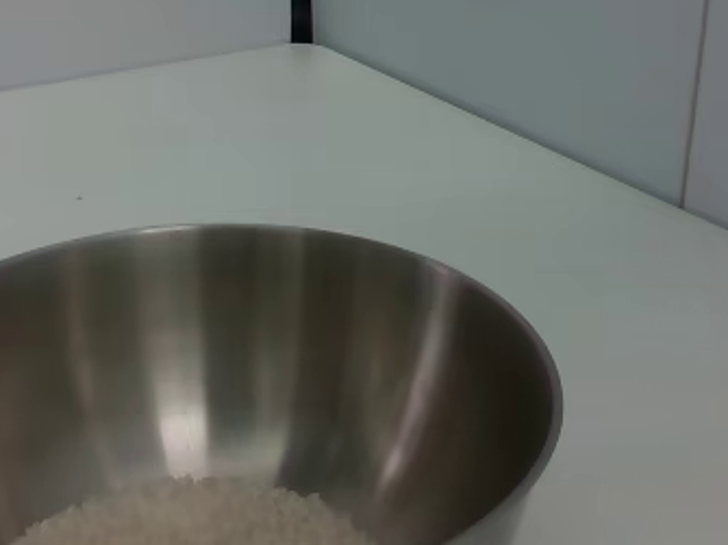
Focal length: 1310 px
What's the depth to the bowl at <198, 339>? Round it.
Maybe 50cm.

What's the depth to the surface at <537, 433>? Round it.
Maybe 40cm.

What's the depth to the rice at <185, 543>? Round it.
Maybe 47cm.

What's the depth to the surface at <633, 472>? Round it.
Maybe 52cm.

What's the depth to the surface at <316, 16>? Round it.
Maybe 102cm.

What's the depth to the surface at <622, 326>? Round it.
Maybe 63cm.

